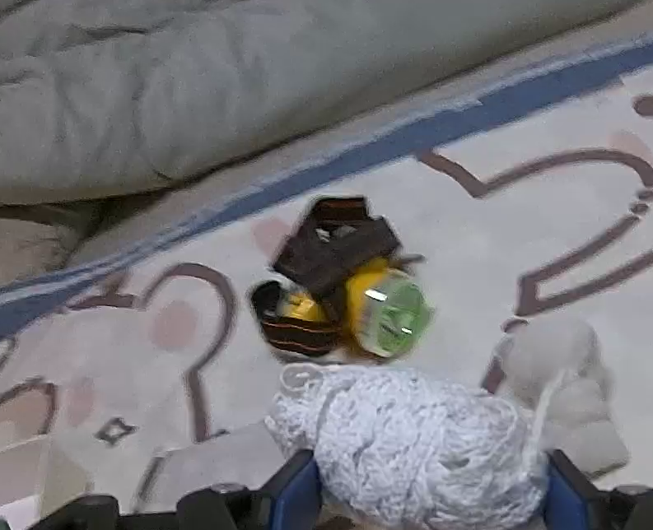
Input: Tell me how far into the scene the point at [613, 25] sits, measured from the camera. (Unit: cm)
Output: 53.6 centimetres
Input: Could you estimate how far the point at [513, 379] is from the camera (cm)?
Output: 29.1 centimetres
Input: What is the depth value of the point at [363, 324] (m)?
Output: 0.346 metres
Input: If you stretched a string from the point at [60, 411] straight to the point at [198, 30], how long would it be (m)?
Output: 0.429 metres
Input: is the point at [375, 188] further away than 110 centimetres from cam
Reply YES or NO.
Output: NO
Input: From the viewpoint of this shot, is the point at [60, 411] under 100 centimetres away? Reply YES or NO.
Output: YES
